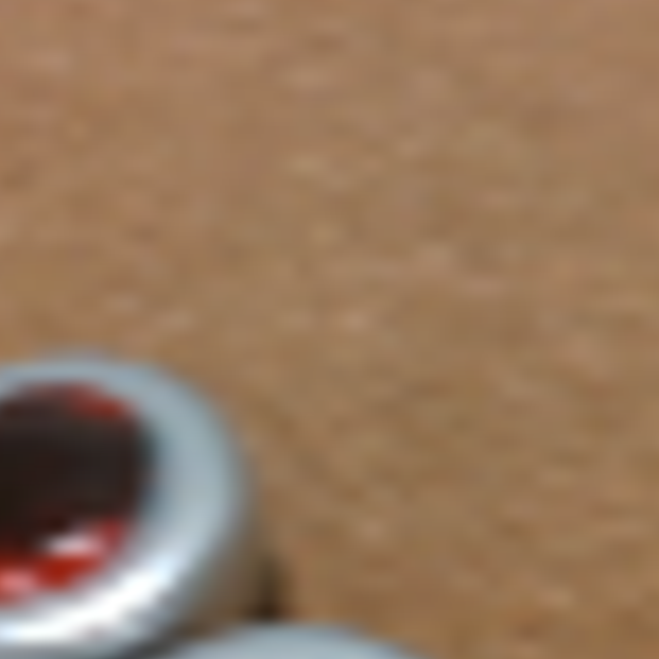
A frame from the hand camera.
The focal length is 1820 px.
camera depth of the point at <268, 580>: 12.1 inches
camera depth of the red led light at <43, 528>: 11.4 inches
camera depth of the point at <580, 338>: 14.3 inches
camera depth of the point at <615, 598>: 12.4 inches
camera depth of the point at <26, 112>: 17.6 inches
camera depth of the point at <234, 234>: 15.8 inches
distance between the point at <615, 598> and the red led light at <43, 528>: 3.9 inches
farther item, the point at <407, 8> vs the point at <43, 303>: the point at <407, 8>
